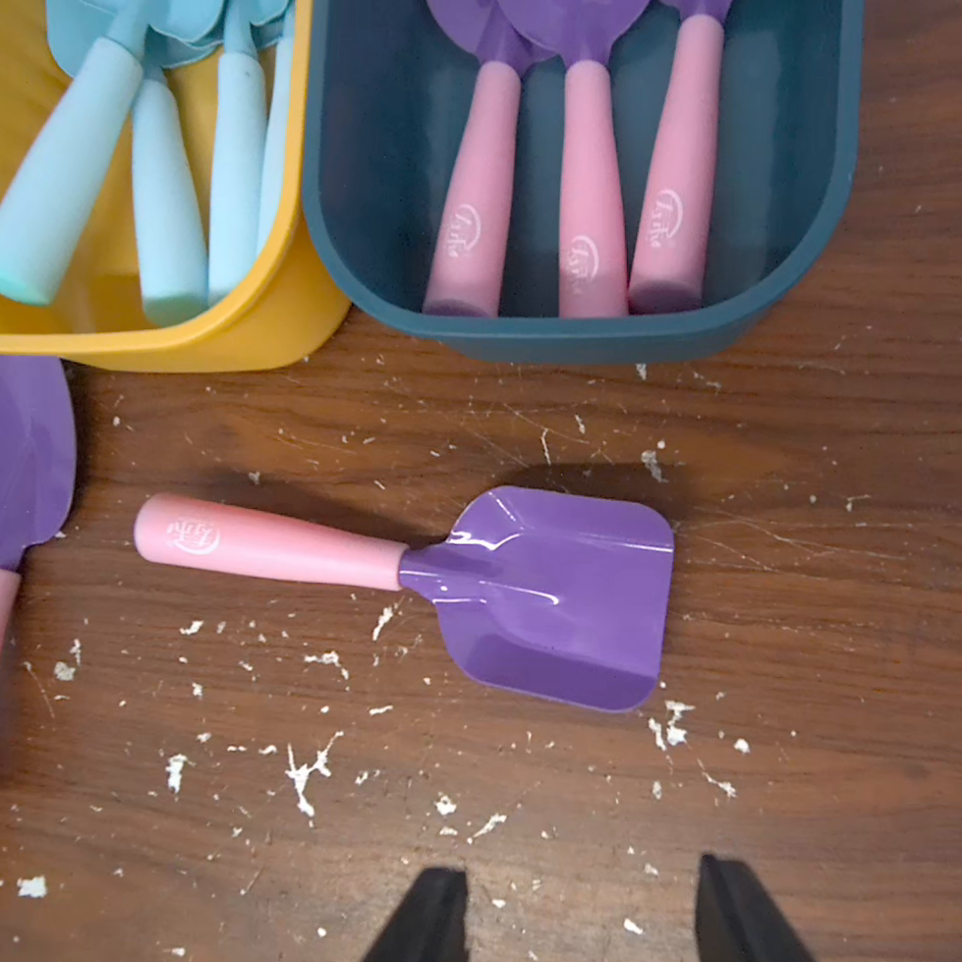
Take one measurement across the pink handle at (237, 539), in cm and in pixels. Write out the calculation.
Actual size ~ 10.3 cm
Edges: (136, 524), (398, 564)
Apparent size = sqrt((398 - 136)**2 + (564 - 524)**2) = 265 px
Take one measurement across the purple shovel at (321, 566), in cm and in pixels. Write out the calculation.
Actual size ~ 20.4 cm
Edges: (136, 542), (665, 613)
Apparent size = sqrt((665 - 136)**2 + (613 - 542)**2) = 534 px
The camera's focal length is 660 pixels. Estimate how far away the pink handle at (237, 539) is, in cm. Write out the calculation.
Distance from the camera = focal length * actual size / apparent size = 660 * 10.3 / 265 = 25.7 cm
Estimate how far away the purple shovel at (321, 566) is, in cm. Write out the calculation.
Distance from the camera = focal length * actual size / apparent size = 660 * 20.4 / 534 = 25.2 cm
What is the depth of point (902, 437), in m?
0.24
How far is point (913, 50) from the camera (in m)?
0.25
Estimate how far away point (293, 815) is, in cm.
26.8
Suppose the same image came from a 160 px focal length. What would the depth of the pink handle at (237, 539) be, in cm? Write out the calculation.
Distance from the camera = focal length * actual size / apparent size = 160 * 10.3 / 265 = 6.2 cm
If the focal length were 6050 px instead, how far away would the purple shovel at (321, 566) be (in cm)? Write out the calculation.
Distance from the camera = focal length * actual size / apparent size = 6050 * 20.4 / 534 = 231.1 cm
